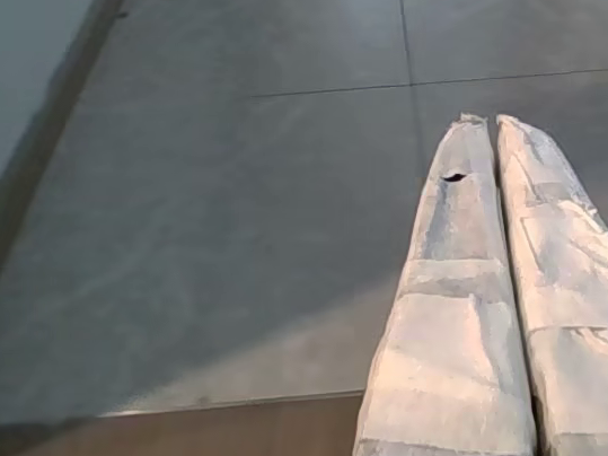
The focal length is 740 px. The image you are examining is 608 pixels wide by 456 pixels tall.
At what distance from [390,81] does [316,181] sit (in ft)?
0.951

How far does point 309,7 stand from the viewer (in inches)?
61.16

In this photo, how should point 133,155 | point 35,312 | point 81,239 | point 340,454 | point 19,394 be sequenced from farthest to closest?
point 133,155 → point 81,239 → point 35,312 → point 19,394 → point 340,454

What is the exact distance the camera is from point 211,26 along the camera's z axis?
5.065 ft

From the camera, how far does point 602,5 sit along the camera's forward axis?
1.423 m

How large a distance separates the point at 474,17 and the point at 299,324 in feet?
2.661

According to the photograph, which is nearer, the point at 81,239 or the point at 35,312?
the point at 35,312

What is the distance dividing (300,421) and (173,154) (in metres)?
0.557

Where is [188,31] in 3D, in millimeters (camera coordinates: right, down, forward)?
(-230, -404, 1538)

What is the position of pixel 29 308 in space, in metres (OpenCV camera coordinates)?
(-0.359, 0.105, 1.063)

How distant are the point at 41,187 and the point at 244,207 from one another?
34.2 cm

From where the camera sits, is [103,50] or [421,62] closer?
[421,62]

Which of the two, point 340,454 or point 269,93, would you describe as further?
point 269,93

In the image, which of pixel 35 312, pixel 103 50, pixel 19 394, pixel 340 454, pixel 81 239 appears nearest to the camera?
pixel 340 454

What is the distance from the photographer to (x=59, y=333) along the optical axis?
102.3cm

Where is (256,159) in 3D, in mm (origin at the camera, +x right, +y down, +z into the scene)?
(-73, -112, 1215)

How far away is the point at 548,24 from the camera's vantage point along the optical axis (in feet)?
4.589

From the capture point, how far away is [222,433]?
880mm

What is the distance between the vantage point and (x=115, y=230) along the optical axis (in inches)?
45.16

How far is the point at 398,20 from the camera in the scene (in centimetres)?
147.4

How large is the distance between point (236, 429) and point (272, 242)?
0.951 ft

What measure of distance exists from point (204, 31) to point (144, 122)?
12.07 inches

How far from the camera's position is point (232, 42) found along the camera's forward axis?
1.489m
